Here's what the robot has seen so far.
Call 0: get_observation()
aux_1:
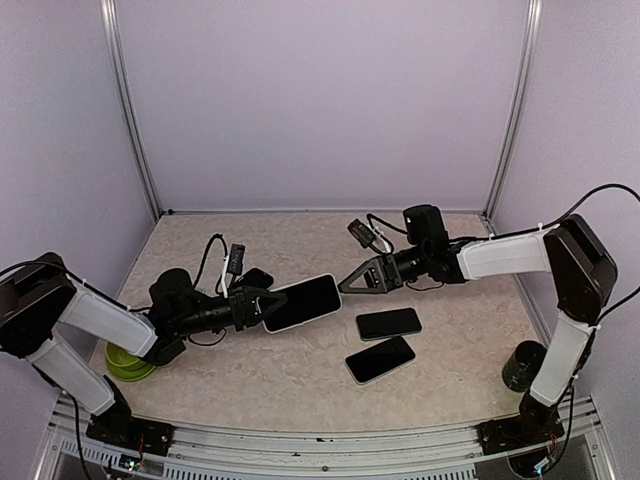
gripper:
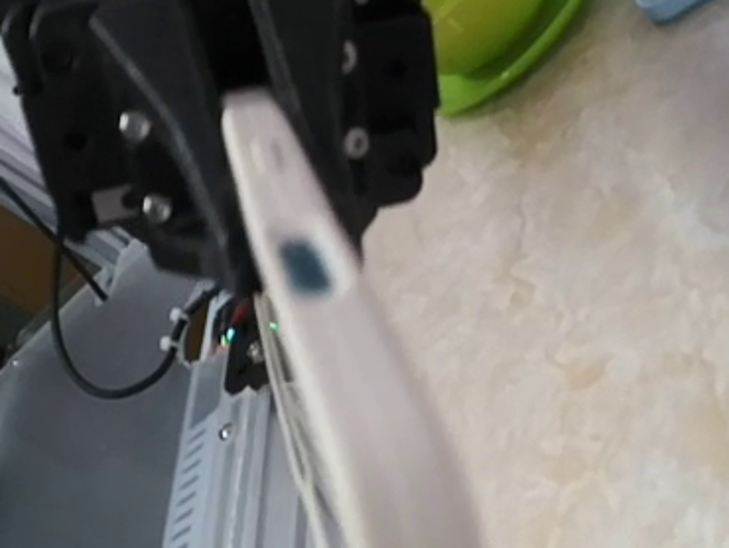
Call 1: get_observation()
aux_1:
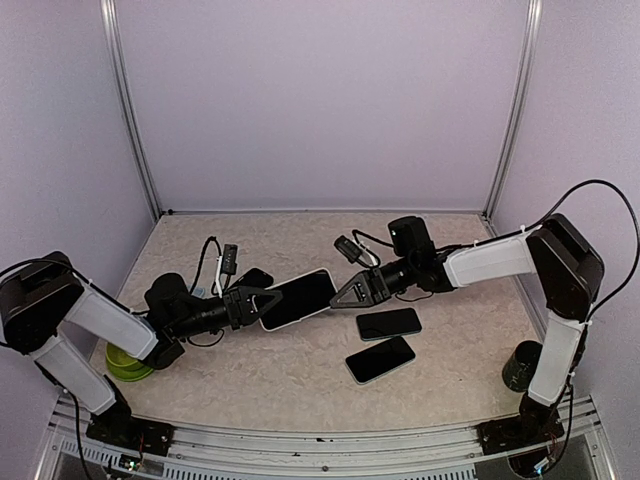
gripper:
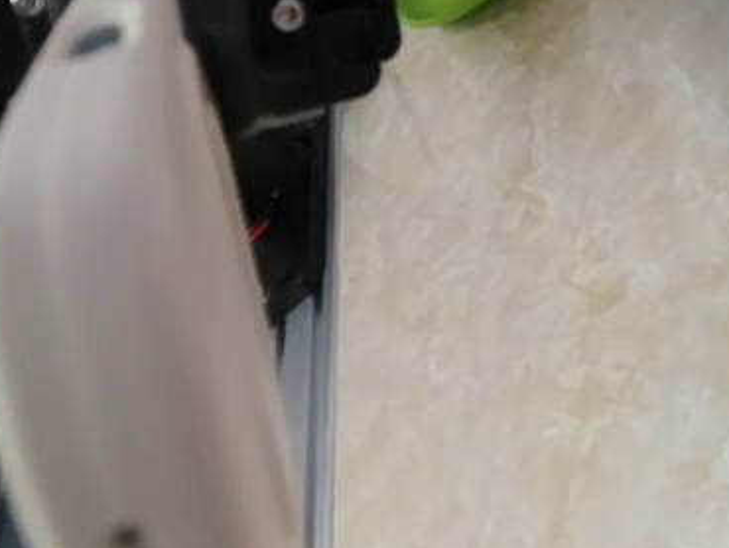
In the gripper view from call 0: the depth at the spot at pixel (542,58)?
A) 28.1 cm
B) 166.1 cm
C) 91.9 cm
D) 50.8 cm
D
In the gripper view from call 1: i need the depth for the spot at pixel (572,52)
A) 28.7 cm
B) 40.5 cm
B
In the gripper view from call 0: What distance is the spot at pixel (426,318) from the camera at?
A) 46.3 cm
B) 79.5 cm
A
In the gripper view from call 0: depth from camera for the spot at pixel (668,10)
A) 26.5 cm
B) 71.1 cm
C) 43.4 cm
C
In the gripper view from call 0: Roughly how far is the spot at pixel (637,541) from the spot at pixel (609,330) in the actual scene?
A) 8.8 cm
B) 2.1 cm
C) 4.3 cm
A
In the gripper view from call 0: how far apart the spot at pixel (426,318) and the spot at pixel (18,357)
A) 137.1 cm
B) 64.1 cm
B
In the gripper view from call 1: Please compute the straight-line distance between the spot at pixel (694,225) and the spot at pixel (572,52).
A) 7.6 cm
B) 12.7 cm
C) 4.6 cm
B
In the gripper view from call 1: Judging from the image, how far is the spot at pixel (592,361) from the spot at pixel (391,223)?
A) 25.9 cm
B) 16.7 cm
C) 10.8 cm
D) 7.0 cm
B
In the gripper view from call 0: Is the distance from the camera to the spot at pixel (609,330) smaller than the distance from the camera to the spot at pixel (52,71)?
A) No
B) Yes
A
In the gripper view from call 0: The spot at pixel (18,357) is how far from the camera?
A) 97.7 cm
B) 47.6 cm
A
